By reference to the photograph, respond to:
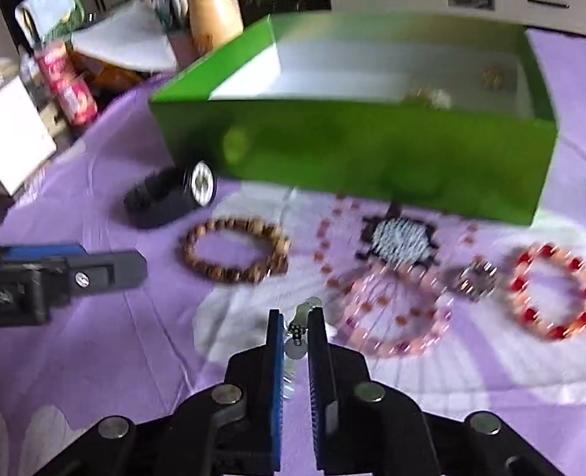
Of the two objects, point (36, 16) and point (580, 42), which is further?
point (36, 16)

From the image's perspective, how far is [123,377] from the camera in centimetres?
18.5

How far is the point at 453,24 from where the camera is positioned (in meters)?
0.293

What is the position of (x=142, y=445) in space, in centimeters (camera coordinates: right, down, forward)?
(-3.1, 4.3, 6.4)

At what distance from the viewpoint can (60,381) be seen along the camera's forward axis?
0.614ft

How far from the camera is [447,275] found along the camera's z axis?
192mm

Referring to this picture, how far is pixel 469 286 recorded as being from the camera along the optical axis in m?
0.183

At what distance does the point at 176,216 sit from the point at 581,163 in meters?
0.312

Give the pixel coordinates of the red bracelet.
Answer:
[553,292]

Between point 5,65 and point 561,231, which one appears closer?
point 561,231

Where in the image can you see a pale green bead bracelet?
(301, 317)

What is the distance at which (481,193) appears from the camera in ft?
0.645

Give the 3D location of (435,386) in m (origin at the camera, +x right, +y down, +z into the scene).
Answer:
(0.065, 0.068, 0.153)

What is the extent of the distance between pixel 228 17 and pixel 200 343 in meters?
0.424

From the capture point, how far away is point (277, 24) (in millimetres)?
371

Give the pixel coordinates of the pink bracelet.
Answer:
(395, 310)

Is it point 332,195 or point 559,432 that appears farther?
point 332,195

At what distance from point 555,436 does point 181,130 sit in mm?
301

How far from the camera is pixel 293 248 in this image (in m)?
0.227

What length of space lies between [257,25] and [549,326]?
37.8 cm
